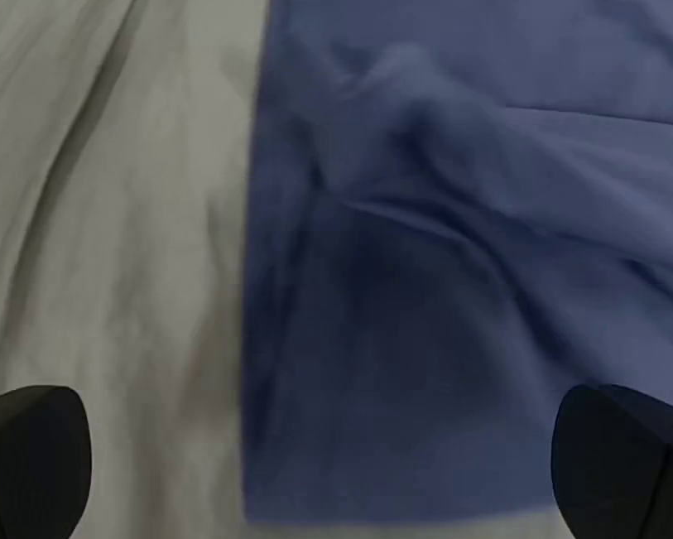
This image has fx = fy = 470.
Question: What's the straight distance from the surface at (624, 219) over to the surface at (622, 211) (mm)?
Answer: 3

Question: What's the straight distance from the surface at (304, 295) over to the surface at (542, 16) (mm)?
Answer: 159

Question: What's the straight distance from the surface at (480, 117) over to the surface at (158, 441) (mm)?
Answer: 145

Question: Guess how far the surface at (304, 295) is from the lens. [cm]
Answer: 13.9

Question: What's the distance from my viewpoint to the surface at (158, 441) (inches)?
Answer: 4.9

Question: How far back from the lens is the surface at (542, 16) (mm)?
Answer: 175

